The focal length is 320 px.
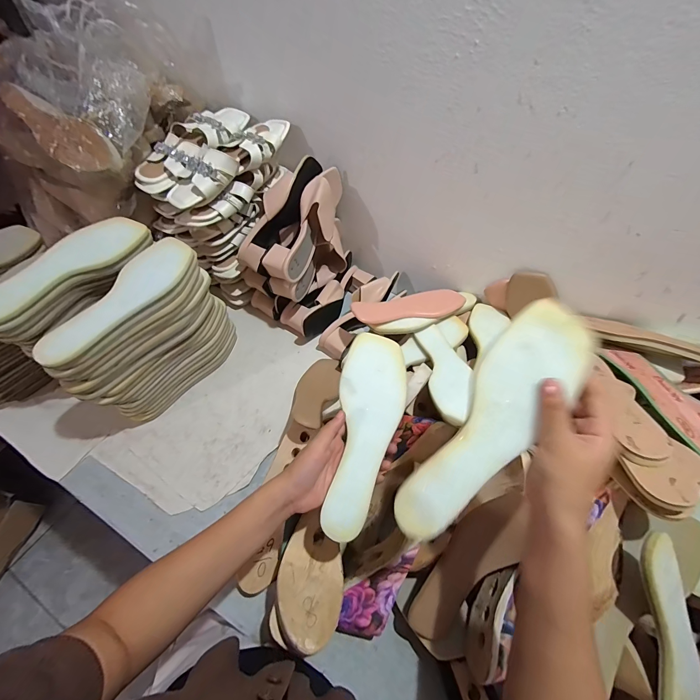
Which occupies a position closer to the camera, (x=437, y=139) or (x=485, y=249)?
(x=437, y=139)

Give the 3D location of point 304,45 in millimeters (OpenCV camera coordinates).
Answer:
(-74, -491, 524)

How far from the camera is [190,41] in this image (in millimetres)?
594

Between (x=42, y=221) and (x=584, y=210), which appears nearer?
(x=584, y=210)

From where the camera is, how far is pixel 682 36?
0.33 metres

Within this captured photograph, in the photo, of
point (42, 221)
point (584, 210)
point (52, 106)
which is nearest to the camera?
point (584, 210)

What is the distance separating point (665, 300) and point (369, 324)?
465 millimetres

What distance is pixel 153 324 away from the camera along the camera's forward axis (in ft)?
1.54

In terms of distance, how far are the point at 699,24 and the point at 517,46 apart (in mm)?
167

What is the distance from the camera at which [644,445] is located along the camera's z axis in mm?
367

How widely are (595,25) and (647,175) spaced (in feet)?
0.60

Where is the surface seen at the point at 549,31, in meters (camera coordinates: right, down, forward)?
(0.229, -0.365, 0.372)

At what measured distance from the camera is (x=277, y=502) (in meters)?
0.35

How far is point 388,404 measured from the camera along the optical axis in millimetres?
402

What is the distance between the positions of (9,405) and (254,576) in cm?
52.1

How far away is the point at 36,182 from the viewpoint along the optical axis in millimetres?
586

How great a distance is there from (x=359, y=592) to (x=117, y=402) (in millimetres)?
438

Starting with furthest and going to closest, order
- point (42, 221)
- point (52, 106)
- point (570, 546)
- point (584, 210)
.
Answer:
point (42, 221)
point (52, 106)
point (584, 210)
point (570, 546)

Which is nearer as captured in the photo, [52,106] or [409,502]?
[409,502]

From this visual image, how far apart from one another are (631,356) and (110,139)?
2.893ft

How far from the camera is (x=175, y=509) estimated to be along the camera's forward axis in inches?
20.24

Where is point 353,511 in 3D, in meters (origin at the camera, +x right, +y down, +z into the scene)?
(0.004, 0.187, 0.375)

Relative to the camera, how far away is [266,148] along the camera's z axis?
57.4cm
